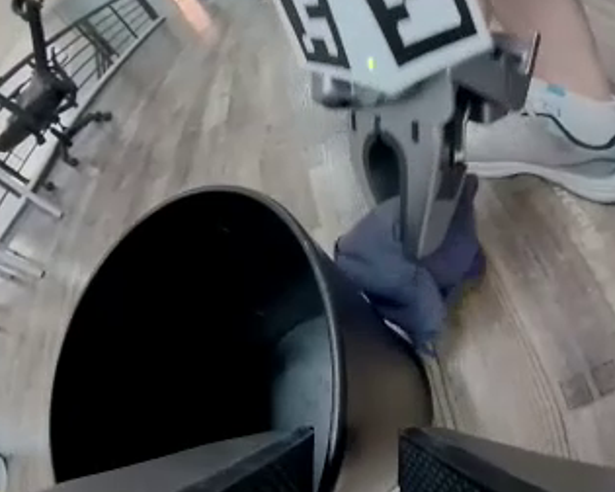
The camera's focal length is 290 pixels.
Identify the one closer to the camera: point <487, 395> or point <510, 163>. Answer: point <487, 395>
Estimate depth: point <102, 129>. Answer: about 172.1 cm
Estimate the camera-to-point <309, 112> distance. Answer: about 64.3 cm
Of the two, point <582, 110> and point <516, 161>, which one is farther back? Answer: point <516, 161>
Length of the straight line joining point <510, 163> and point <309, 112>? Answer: about 44.2 cm
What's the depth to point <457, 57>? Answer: about 11.1 cm
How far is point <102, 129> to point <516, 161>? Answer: about 220.9 cm
